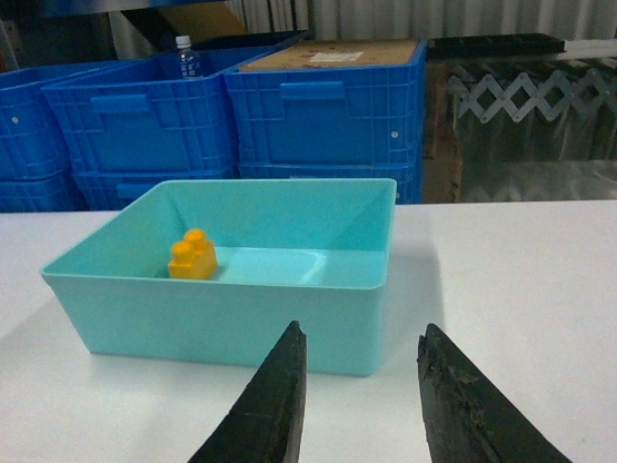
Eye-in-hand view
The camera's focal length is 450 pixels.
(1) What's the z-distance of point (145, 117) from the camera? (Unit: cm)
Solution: About 74.6 centimeters.
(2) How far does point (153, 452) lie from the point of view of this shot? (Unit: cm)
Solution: Somewhere near 34.3 centimeters.
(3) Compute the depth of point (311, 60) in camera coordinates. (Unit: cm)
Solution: Looks like 80.8 centimeters.
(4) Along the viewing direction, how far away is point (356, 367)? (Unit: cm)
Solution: 37.6 centimeters, roughly.
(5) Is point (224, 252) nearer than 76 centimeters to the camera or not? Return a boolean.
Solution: true
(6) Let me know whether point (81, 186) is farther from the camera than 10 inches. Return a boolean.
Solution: true
